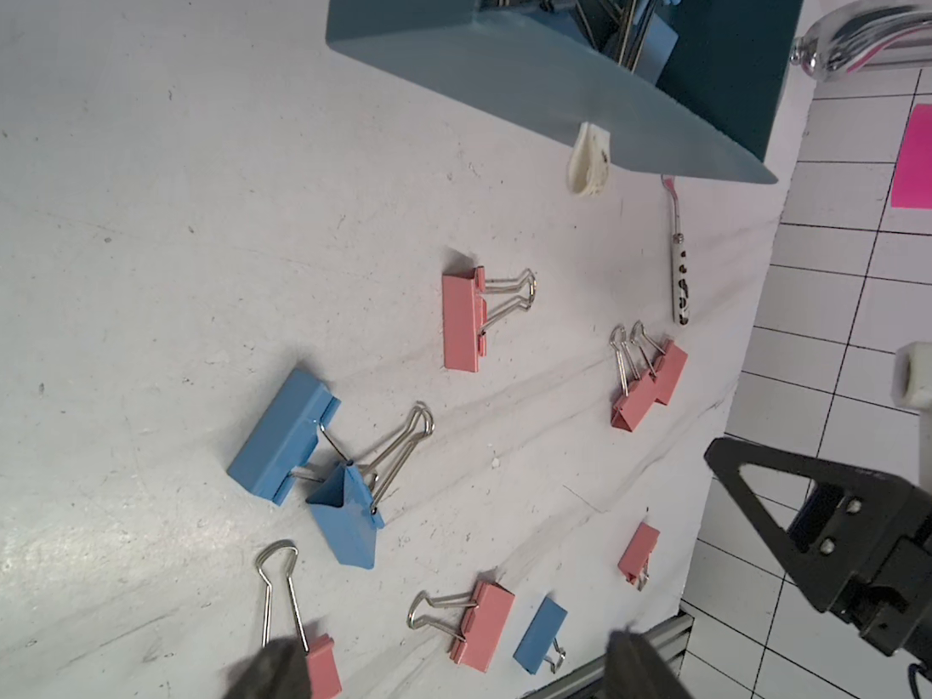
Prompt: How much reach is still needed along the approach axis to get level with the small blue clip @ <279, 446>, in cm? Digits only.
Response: 13.3

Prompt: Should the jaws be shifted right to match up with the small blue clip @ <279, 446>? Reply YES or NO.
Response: NO

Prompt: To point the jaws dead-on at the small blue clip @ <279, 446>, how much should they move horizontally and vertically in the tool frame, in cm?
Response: 6.8 left; 6.1 down

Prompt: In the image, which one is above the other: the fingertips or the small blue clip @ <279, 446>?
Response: the small blue clip @ <279, 446>

